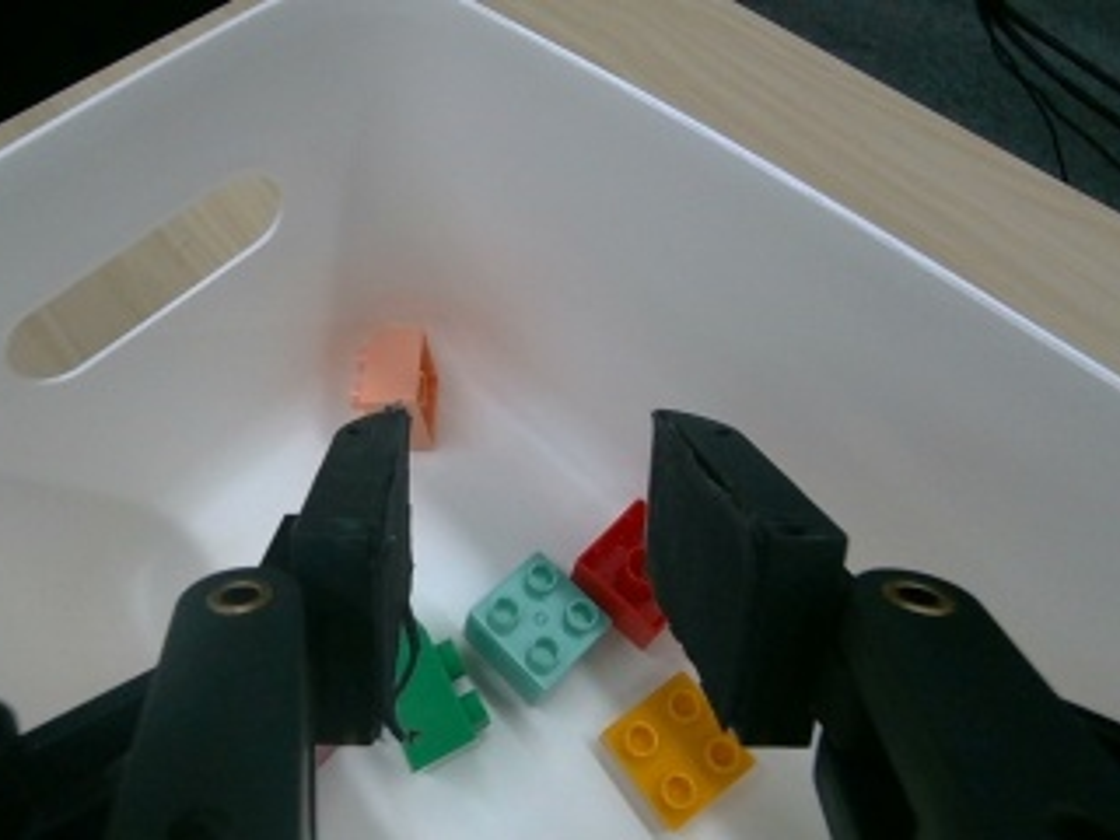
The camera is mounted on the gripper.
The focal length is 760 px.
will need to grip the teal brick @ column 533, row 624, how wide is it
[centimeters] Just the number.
3.4
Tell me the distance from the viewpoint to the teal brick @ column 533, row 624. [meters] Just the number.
0.228
